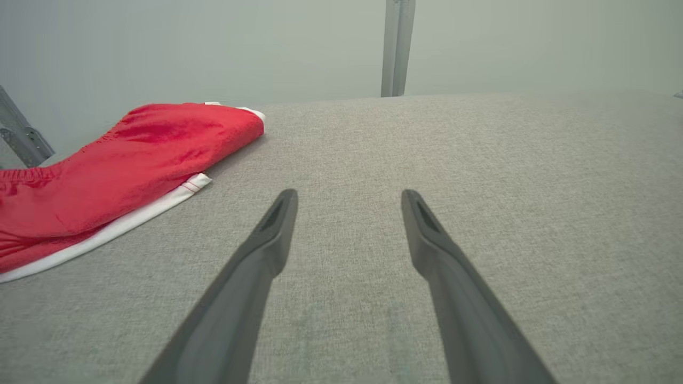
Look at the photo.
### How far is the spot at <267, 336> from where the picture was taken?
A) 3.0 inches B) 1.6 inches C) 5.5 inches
C

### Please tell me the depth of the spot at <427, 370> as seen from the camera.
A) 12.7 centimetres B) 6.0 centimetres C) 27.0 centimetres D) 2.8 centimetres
A

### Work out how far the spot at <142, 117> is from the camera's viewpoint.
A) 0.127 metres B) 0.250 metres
B

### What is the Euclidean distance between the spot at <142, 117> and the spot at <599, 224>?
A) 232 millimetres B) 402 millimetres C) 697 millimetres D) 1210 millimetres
B

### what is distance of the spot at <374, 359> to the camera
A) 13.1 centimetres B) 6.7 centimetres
A

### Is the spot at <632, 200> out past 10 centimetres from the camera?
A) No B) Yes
B

